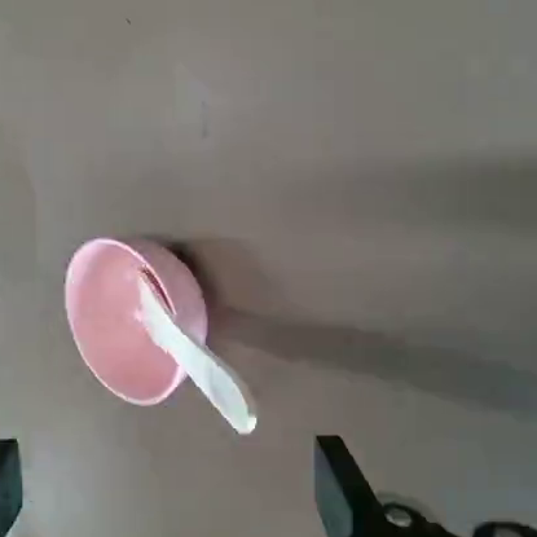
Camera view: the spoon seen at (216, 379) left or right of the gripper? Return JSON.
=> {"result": "right"}
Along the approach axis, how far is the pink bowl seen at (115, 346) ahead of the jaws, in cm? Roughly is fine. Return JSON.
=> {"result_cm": 23}
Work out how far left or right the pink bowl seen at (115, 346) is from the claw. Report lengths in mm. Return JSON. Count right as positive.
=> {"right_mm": -58}
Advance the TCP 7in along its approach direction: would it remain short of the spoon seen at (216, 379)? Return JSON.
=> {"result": false}
